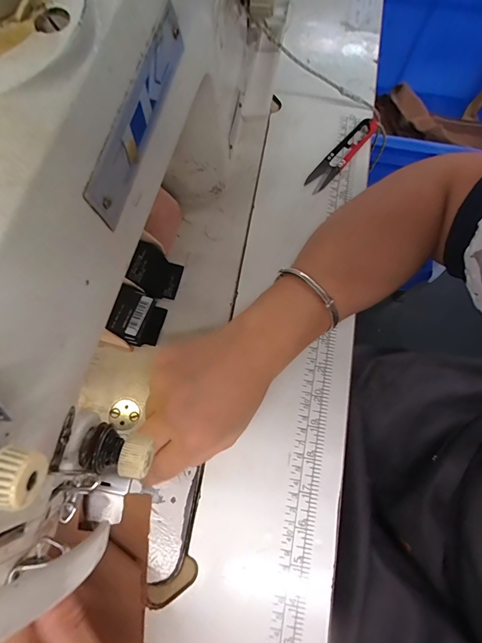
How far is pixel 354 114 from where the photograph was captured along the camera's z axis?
0.385m

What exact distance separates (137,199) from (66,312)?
2.46 inches

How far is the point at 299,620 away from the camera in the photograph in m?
0.254

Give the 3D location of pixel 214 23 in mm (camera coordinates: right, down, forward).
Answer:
(-16, -186, 218)

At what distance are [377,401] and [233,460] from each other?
24.6 cm

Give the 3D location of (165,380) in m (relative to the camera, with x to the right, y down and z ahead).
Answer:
(-0.051, 0.040, 0.238)

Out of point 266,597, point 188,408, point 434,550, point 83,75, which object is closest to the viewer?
point 83,75

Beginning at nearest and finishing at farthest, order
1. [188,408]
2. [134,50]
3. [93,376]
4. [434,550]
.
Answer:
[134,50], [188,408], [93,376], [434,550]

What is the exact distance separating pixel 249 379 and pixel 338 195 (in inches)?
8.71

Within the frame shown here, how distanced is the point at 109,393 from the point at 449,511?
1.200 feet

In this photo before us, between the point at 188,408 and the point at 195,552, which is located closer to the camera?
the point at 188,408

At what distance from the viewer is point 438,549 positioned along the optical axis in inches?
14.13

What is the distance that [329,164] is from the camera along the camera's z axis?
1.195ft

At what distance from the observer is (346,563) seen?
331mm

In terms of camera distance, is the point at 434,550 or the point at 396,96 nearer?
the point at 434,550

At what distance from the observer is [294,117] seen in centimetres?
37.7

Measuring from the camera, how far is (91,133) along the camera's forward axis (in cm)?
12.5

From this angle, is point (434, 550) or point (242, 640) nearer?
point (242, 640)

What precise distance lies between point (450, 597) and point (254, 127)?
0.509 m

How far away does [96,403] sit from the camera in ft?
0.974

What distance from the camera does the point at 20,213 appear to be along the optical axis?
0.105 metres

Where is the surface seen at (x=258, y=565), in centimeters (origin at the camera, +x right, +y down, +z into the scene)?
(1.3, 18.5, 26.5)

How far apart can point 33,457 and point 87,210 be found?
85mm
